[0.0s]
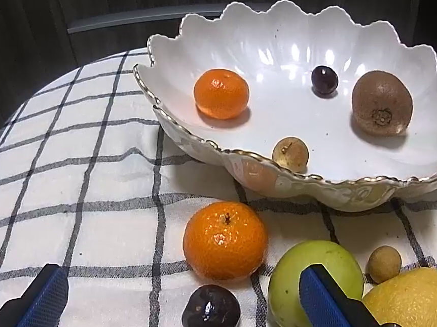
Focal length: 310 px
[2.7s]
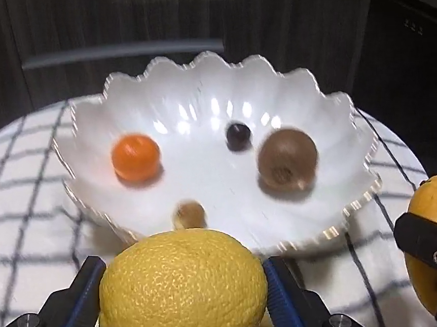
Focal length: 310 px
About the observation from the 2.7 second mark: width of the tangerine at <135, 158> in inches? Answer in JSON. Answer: {"estimate_in": 1.8}
